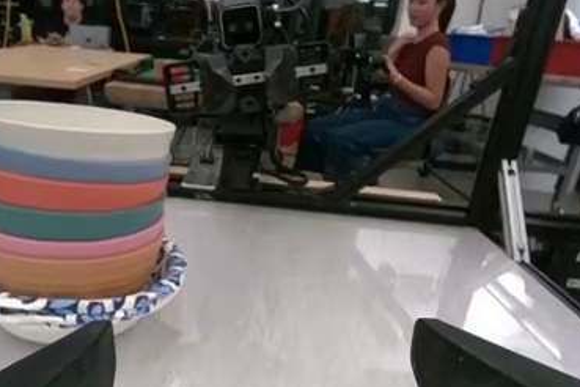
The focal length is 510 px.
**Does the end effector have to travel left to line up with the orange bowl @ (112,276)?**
yes

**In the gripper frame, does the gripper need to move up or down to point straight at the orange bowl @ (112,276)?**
down

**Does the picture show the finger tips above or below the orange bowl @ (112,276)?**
below

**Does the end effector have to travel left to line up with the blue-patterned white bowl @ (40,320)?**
yes

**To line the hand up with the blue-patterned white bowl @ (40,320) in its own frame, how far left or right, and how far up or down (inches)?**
left 5.4 / down 4.4

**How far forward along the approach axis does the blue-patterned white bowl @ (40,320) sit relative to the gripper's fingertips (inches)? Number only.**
9.0

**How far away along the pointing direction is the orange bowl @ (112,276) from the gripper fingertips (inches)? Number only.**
10.4

